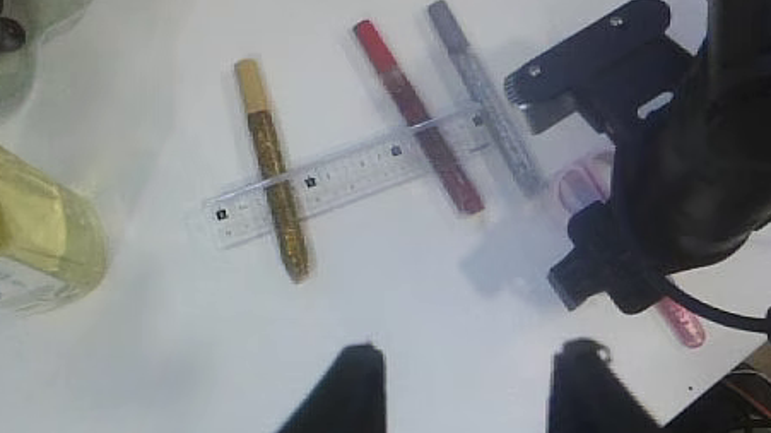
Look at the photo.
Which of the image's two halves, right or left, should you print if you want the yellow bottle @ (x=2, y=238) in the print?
left
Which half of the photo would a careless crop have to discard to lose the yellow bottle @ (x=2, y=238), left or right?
left
